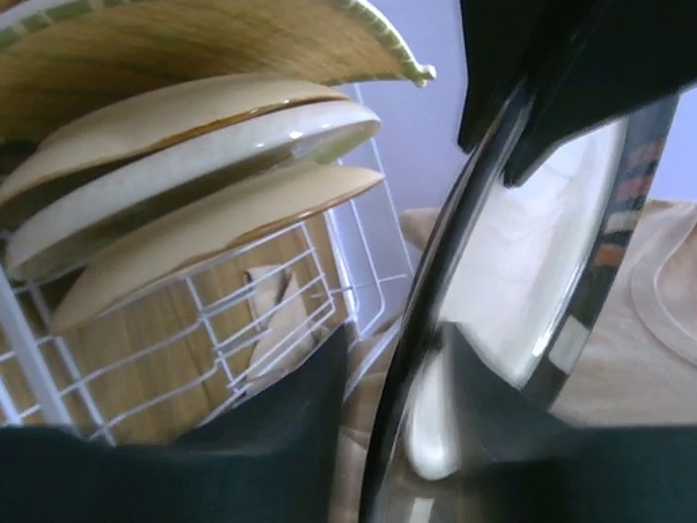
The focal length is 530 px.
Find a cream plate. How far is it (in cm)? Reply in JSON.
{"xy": [126, 199], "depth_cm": 20.1}
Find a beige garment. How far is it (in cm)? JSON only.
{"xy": [678, 352], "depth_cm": 34.2}
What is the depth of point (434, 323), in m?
0.116
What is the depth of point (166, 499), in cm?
4.3
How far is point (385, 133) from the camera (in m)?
0.661
